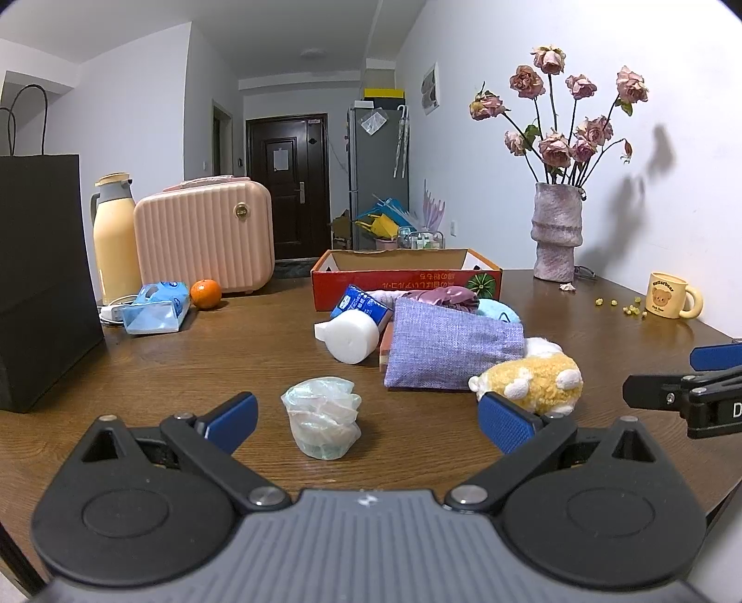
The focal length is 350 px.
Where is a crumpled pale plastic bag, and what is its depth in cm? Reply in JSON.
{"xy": [323, 419], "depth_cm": 25.0}
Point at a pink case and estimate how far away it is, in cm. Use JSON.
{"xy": [204, 234], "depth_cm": 65.0}
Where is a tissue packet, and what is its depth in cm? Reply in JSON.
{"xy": [156, 309], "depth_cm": 49.8}
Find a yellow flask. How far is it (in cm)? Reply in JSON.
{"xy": [111, 241], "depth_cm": 62.4}
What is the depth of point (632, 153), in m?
0.642
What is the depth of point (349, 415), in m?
0.262
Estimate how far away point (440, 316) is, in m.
0.361
